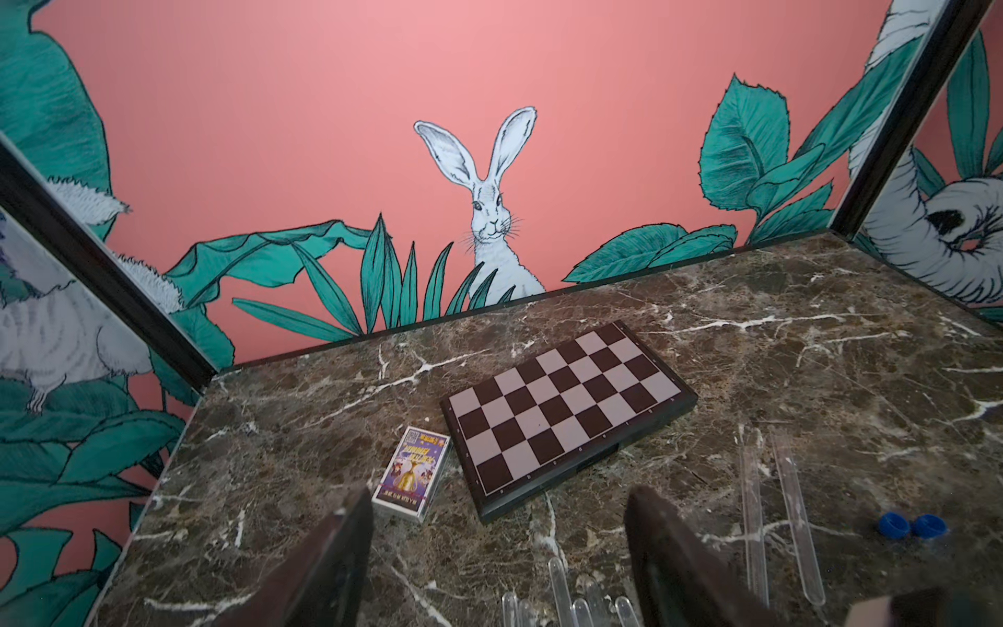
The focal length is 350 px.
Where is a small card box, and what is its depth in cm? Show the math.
Pixel: (405, 490)
Edge pixels: (390, 462), (438, 483)
Size in pixels = sqrt((438 - 390)^2 + (483 - 462)^2) = 52 px
Real size ≈ 6.3 cm
Distance from the camera = focal length * real size / size in pixels = 350 * 6.3 / 52 = 42.4 cm
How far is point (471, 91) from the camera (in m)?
0.455
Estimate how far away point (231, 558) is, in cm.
37.7
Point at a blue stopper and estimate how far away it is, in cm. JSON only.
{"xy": [893, 525], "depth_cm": 31.1}
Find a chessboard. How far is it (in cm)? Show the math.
Pixel: (551, 414)
Edge pixels: (461, 463), (656, 355)
Size in pixels = sqrt((656 - 461)^2 + (463 - 355)^2) = 223 px
Real size ≈ 27.8 cm
Distance from the camera = focal length * real size / size in pixels = 350 * 27.8 / 223 = 43.6 cm
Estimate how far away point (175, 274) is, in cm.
50.5
